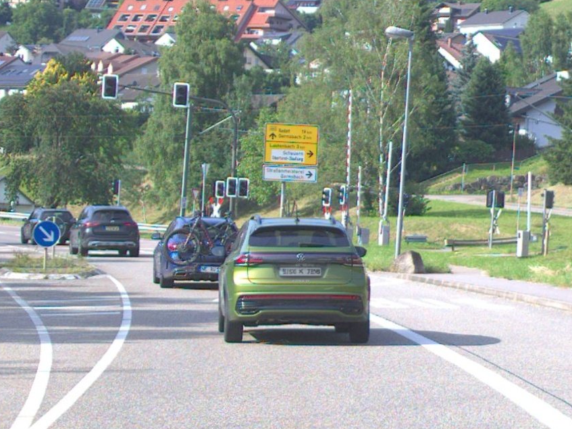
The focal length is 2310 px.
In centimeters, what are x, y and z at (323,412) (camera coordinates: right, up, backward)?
(29, -154, -1809)

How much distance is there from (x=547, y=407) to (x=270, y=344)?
880 centimetres

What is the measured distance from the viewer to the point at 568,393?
19946 millimetres

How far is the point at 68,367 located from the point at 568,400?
573cm

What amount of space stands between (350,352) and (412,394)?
5.87 m

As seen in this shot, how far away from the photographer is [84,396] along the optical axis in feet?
62.8

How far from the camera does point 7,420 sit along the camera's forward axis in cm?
1721

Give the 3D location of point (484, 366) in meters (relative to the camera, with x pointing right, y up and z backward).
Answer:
(2.01, -1.53, -23.36)

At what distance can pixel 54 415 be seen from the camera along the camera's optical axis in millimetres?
17768

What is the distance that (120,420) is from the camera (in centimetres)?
1732

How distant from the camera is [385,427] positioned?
16.8 m

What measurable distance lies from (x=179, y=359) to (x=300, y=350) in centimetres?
200

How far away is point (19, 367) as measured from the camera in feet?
74.9

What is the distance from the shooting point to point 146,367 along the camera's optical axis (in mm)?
22912

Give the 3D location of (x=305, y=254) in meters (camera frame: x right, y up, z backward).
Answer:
(0.22, -0.45, -26.15)

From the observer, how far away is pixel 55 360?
2390 centimetres

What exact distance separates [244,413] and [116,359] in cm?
600
